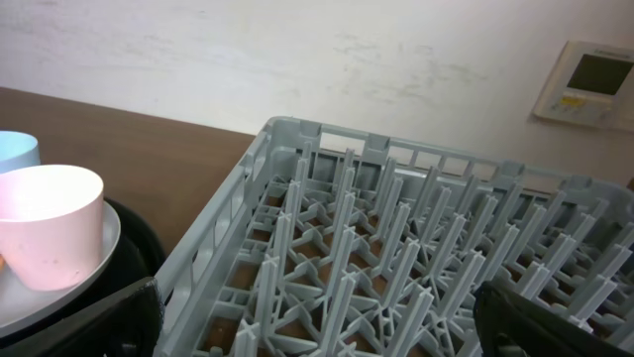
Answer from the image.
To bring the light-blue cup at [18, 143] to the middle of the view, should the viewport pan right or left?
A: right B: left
B: left
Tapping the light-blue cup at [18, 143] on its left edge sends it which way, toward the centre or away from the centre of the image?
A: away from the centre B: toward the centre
B: toward the centre
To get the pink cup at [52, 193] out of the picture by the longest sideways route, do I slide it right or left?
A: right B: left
A: right
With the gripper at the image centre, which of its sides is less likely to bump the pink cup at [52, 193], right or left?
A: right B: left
A: right
